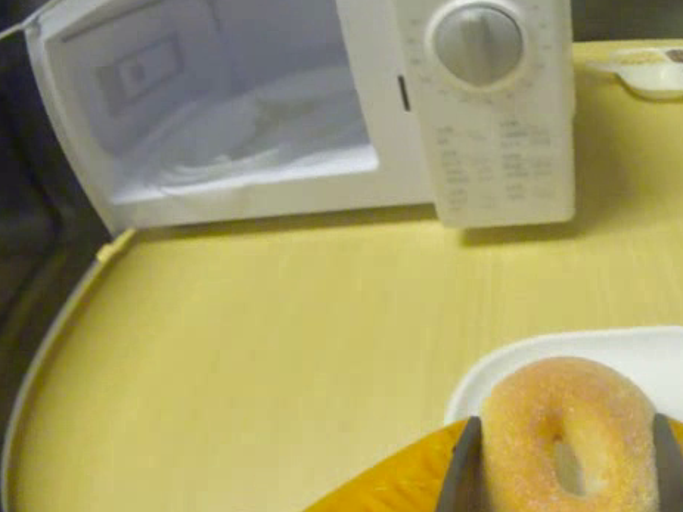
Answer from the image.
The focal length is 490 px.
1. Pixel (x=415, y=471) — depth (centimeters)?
I'd say 11.6 centimeters.
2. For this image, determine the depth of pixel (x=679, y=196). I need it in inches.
It's about 9.6 inches away.
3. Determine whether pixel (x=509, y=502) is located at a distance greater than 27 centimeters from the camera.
No
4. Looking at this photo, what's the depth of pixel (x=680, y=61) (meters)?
0.367 meters or so.
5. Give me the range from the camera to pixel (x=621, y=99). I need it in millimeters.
It's roughly 369 millimeters from the lens.
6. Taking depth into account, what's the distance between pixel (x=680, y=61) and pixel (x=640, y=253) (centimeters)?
About 33.3 centimeters.
